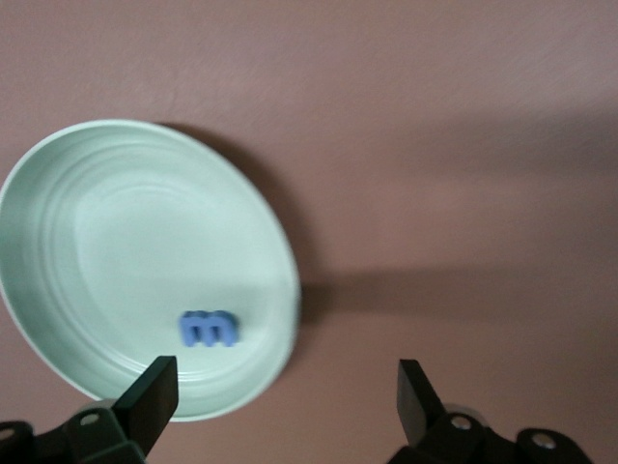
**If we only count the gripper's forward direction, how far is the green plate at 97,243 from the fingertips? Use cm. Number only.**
9.0

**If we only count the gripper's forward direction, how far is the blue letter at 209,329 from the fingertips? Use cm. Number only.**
8.2

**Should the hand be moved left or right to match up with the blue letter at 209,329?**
left

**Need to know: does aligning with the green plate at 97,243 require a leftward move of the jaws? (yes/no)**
yes

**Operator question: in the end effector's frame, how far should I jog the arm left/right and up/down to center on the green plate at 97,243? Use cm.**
left: 13.4, then up: 5.0

